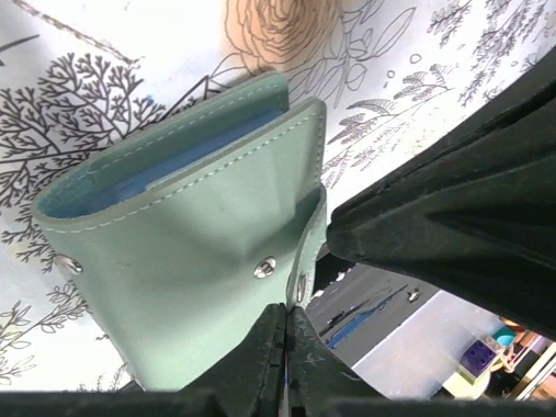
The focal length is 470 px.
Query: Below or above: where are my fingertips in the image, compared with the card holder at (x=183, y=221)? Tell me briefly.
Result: In the image, the fingertips are below the card holder at (x=183, y=221).
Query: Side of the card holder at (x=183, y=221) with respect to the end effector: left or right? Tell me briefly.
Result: Left, judging by the image.
